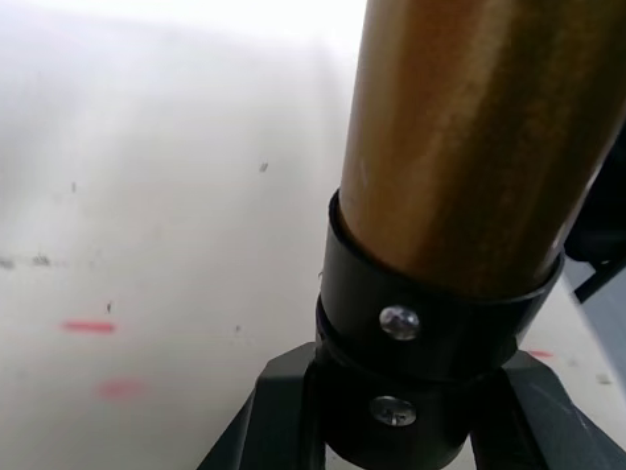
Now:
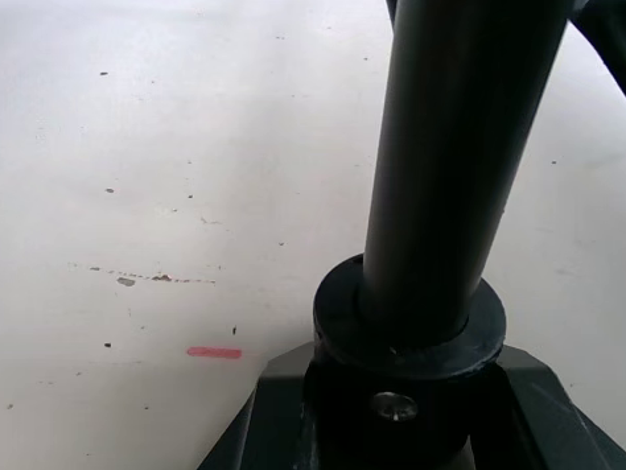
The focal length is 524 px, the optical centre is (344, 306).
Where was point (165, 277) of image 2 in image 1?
[44, 258]
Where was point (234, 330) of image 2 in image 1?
[109, 307]
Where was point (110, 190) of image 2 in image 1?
out of view
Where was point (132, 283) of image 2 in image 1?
[10, 263]
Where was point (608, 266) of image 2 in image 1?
hidden
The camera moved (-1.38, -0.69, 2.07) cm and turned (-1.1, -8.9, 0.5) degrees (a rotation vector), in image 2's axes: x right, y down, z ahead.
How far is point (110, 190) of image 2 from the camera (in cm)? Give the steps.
In image 1: out of view, so can't triangulate
Depth ≈ 14.5 cm
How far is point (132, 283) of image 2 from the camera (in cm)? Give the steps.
In image 1: (10, 263)
Lens distortion: too large to triangulate
Depth ≈ 12.2 cm
